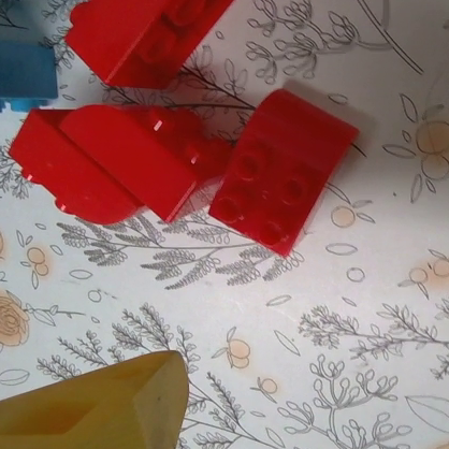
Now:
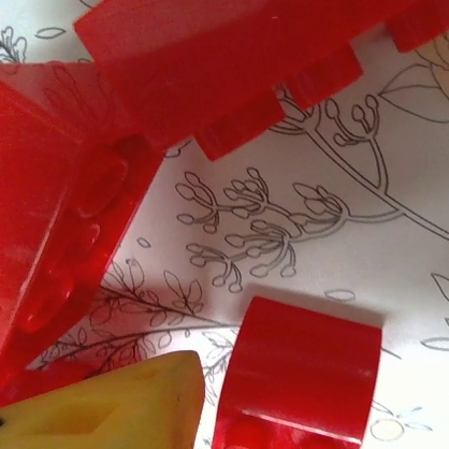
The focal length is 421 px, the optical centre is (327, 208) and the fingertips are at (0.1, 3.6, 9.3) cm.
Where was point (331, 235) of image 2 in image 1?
[343, 53]
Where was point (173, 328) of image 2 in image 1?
[217, 104]
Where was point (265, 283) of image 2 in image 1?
[292, 79]
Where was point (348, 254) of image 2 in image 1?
[351, 69]
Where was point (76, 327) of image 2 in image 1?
[150, 91]
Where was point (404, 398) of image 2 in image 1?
[361, 192]
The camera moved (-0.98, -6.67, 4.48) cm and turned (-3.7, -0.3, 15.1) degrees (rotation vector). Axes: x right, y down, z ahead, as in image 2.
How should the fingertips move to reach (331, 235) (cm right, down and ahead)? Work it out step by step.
Same point in image 1: (343, 53)
Lens distortion: small
Corrected for the turn = (343, 53) rotated by (3.7, 0.3, -15.1) degrees = (300, 23)
Disparity in y = 23 − 235 = -212 px
Pixels from centre = 23 − 208 = -185 px
Depth = (focal length × move down − pixels from centre × move ahead) ÷ disparity = (421 × (-6.67) − (-185) × 4.48) ÷ (-212) = (-2808.07 − (-828.8)) ÷ (-212) = -1979.27 ÷ (-212) = 9.3 cm
Right of the camera = (x − centre x) × depth ÷ focal length = (331 − 327) × 9.3 ÷ 421 = 0.1 cm
Down from the camera = (y − centre y) × depth ÷ focal length = (235 − 208) × 9.3 ÷ 421 = 0.6 cm
From the fingertips = (right, down, depth) − fingertips = (0.1, 0.6, 9.3) − (0.1, 3.6, 9.3) = (0.0, -3.0, 0.0) cm
If I closed now, would that point be between the fingertips? no
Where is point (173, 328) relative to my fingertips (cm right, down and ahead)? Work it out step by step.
Same point in image 1: (217, 104)
Lens distortion: small
Corrected for the turn = (217, 104) rotated by (3.7, 0.3, -15.1) degrees = (190, 108)
Disparity in y = 108 − 328 = -220 px
Pixels from centre = 108 − 208 = -100 px
Depth = (focal length × move down − pixels from centre × move ahead) ÷ disparity = (421 × (-6.67) − (-100) × 4.48) ÷ (-220) = (-2808.07 − (-448)) ÷ (-220) = -2360.07 ÷ (-220) = 10.7 cm
Right of the camera = (x − centre x) × depth ÷ focal length = (173 − 327) × 10.7 ÷ 421 = -3.9 cm
Down from the camera = (y − centre y) × depth ÷ focal length = (328 − 208) × 10.7 ÷ 421 = 3.0 cm
From the fingertips = (right, down, depth) − fingertips = (-3.9, 3.0, 10.7) − (0.1, 3.6, 9.3) = (-4.0, -0.6, 1.4) cm
If I closed now, would that point be between the fingertips? maybe
